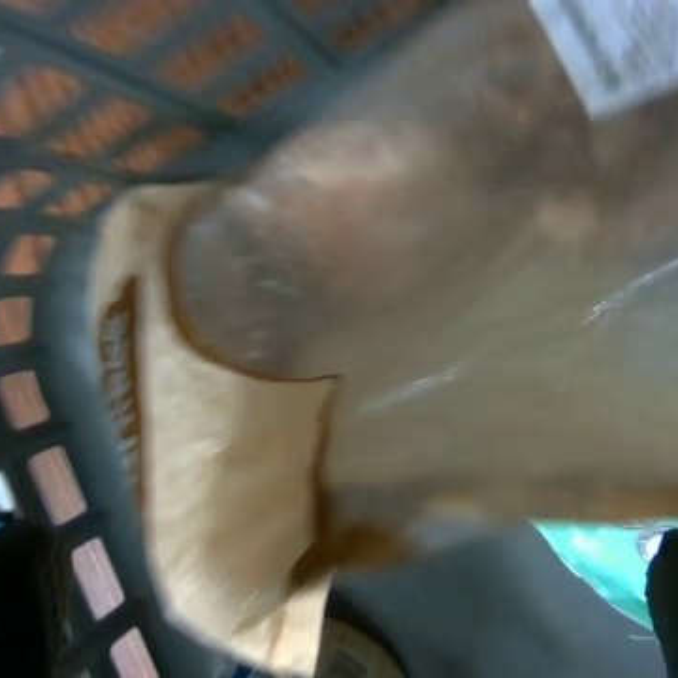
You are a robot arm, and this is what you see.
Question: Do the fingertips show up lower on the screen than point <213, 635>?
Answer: No.

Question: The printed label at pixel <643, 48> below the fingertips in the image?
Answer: No.

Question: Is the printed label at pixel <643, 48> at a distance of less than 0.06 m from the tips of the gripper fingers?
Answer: No.

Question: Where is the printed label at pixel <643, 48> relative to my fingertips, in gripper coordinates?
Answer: 0.073 m to the right, then 0.071 m up, then 0.098 m forward.

